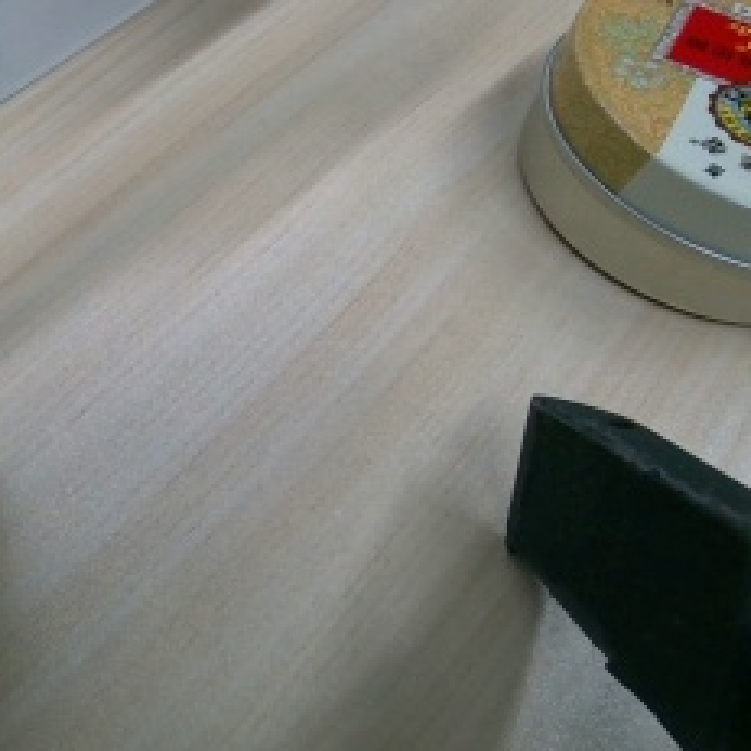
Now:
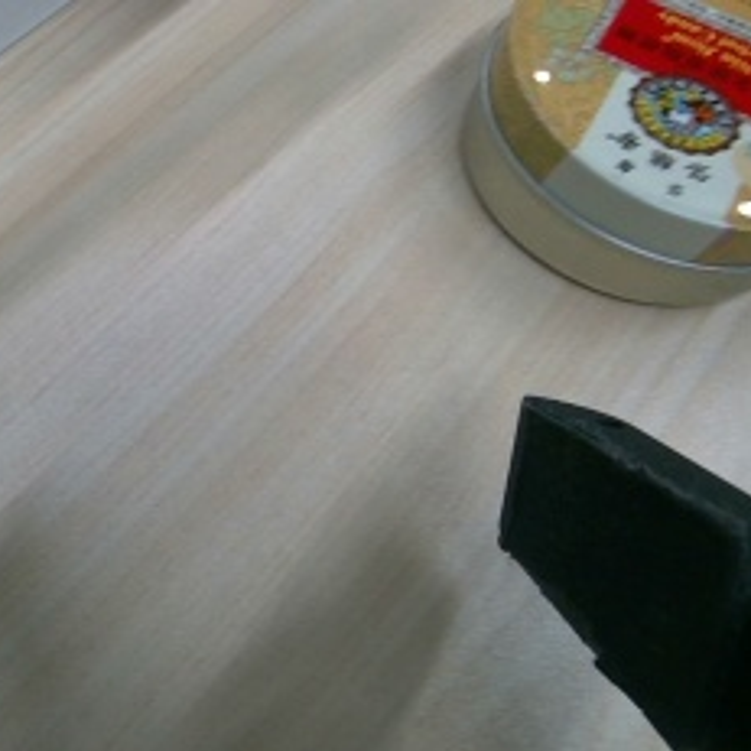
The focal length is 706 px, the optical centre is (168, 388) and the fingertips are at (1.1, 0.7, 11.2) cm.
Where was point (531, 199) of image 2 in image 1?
[606, 211]
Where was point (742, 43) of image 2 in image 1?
out of view
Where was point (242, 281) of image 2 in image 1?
[294, 300]
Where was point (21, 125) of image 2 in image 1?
[60, 145]
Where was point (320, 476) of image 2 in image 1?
[389, 507]
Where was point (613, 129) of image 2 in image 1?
[696, 133]
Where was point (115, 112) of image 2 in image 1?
[157, 133]
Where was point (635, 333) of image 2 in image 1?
[727, 356]
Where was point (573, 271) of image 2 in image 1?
[654, 290]
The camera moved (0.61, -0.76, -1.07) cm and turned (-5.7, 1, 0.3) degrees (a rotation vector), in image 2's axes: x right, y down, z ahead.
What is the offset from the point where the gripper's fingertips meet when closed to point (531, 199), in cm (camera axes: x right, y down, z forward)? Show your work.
Same point in image 1: (606, 211)
Lens distortion: small
Without the rotation = (606, 211) rotated by (5.7, -1, -0.3) degrees = (601, 134)
Shift in x = 601 - 531 = 70 px
Pixels from centre = 601 - 168 = 433 px
Depth = (focal length * move right - pixels from centre * move ahead) / shift = (706 * 0.61 - 433 * (-1.07)) / 70 = (430.66 - (-463.31)) / 70 = 893.97 / 70 = 12.8 cm
Right of the camera = (x - centre x) * depth / focal length = (531 - 168) * 12.8 / 706 = 6.6 cm
Down from the camera = (y - centre y) * depth / focal length = (199 - 388) * 12.8 / 706 = -3.4 cm
Offset = (right, down, depth) - fingertips = (6.6, -3.4, 12.8) - (1.1, 0.7, 11.2) = (5.5, -4.1, 1.6) cm
Between the fingers? no
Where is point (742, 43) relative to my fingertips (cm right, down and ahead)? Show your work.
Same point in image 1: out of view, so can't triangulate
Depth: about 12.5 cm
Right of the camera: about 10.3 cm
Down from the camera: about -6.2 cm
Offset = (right, down, depth) - fingertips = (10.3, -6.2, 12.5) - (1.1, 0.7, 11.2) = (9.2, -6.9, 1.3) cm
Between the fingers? no
